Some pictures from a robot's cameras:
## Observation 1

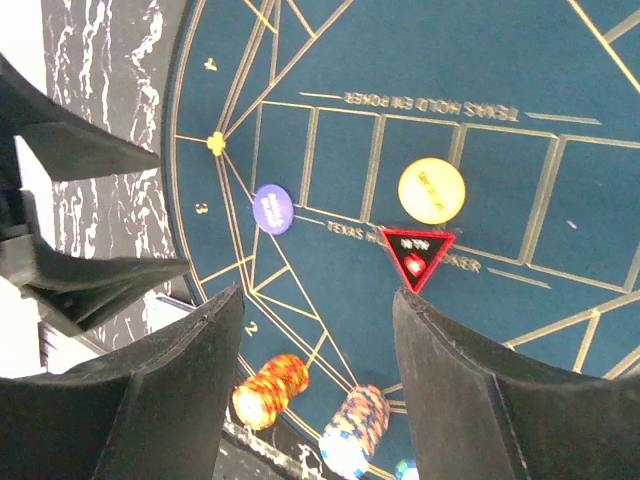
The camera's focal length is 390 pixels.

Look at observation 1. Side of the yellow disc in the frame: right.
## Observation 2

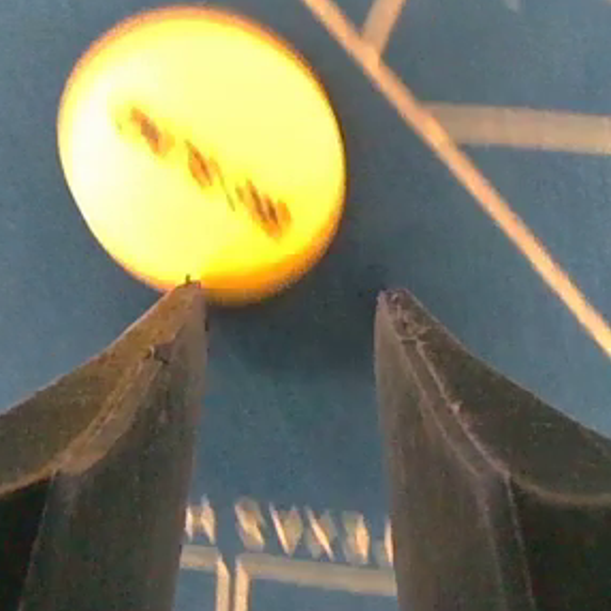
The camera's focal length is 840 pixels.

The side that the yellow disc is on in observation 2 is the left.
